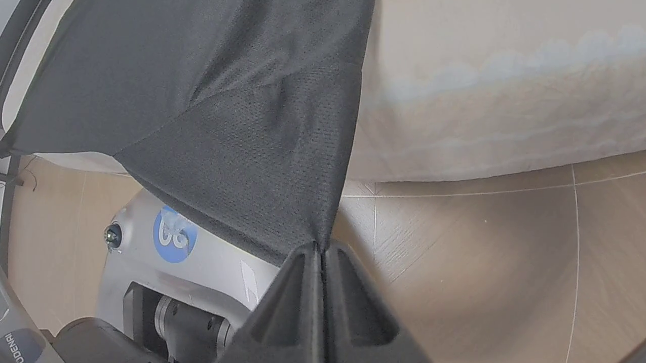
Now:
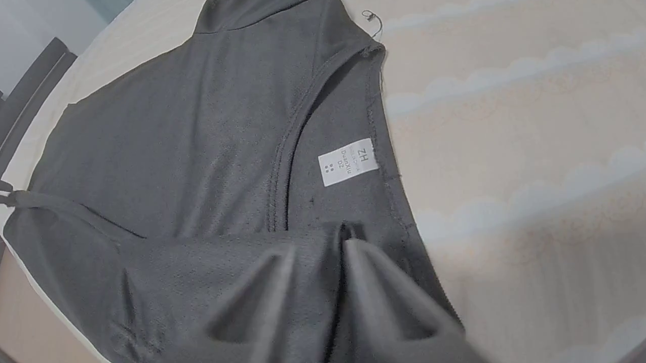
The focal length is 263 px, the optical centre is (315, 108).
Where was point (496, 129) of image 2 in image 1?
out of view
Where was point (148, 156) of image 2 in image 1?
out of view
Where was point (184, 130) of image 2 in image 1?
out of view
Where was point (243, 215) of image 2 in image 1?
out of view
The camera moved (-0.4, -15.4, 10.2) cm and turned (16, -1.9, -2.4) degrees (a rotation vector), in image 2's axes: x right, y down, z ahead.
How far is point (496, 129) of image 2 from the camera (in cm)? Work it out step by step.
Same point in image 1: out of view, so can't triangulate
Depth: about 12.6 cm
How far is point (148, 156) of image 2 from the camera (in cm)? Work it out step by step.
Same point in image 1: out of view, so can't triangulate
Depth: about 21.3 cm
